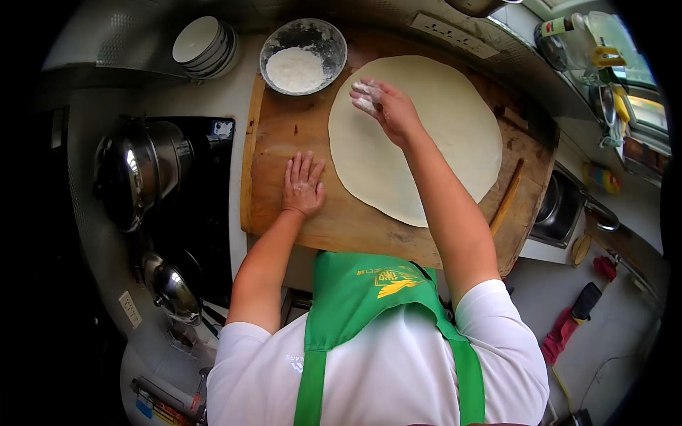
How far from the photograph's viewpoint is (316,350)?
0.733 feet

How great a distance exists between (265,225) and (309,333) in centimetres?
42.5

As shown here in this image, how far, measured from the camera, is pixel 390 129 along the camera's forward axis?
36.0 centimetres

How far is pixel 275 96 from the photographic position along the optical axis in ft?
1.541

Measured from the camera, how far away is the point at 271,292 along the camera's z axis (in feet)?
1.133

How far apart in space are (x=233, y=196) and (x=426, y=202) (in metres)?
0.560

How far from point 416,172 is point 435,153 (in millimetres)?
48

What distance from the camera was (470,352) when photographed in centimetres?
17.7

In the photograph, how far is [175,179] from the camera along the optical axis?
461 millimetres

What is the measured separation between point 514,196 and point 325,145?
57.1 centimetres

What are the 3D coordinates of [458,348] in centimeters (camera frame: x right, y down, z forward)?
(13.1, 15.7, 19.0)

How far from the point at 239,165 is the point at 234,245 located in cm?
28.1

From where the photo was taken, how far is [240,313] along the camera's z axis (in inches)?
11.34

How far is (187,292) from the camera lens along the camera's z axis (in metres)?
0.559

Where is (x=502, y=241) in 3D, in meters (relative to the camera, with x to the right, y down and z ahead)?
(0.527, 0.101, 0.589)

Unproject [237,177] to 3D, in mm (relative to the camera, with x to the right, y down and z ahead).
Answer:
(-327, -102, 608)

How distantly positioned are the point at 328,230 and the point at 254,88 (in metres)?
0.430

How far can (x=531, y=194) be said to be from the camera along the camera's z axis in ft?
1.747
